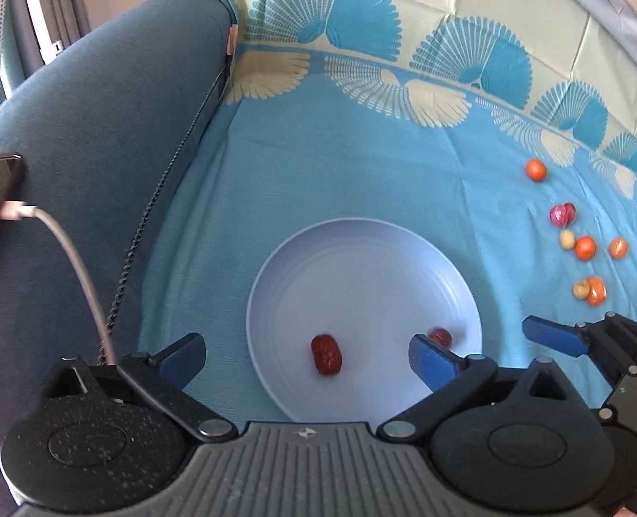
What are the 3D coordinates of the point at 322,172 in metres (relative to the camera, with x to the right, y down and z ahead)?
(0.005, -0.098, 0.348)

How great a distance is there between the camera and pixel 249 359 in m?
0.223

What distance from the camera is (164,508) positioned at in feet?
0.110

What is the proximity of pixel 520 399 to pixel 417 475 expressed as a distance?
39 mm

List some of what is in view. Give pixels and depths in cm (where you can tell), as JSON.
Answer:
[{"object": "pale blue plate", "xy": [360, 249], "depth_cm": 28.6}, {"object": "cable", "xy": [78, 274]}, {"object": "red date", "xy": [327, 353], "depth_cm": 22.5}]

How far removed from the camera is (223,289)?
0.248m

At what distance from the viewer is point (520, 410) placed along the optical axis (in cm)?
5.8

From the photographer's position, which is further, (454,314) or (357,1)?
(357,1)

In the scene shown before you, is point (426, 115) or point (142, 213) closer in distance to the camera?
point (142, 213)

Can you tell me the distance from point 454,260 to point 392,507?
0.308m

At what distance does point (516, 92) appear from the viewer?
0.481m

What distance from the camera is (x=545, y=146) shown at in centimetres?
47.7

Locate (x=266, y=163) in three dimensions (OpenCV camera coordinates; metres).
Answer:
(-0.058, -0.107, 0.337)

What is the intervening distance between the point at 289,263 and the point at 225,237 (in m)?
0.065

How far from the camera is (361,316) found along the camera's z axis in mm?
258

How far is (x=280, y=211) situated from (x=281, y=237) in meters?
0.030

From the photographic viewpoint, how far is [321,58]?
46.0cm

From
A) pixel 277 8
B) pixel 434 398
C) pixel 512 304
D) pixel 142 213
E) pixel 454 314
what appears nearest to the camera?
pixel 434 398
